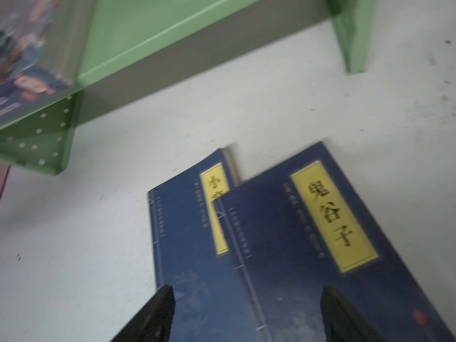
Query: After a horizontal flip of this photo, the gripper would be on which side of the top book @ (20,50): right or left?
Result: left
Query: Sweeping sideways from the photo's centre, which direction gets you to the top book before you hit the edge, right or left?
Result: left
